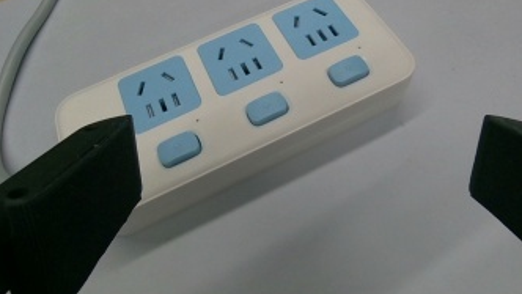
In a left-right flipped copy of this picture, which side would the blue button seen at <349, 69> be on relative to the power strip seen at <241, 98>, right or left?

left

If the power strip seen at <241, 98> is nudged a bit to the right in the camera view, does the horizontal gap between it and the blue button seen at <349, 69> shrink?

yes

